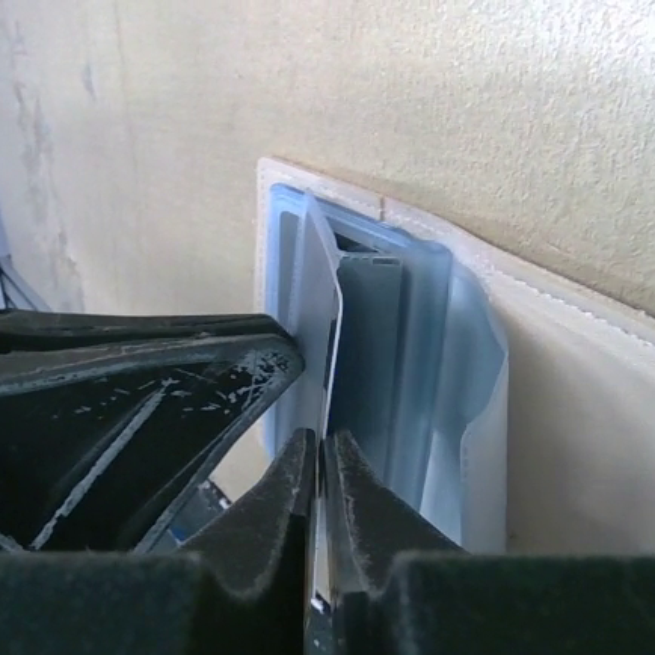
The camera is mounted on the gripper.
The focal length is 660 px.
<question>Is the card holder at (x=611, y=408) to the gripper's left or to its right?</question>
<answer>right</answer>
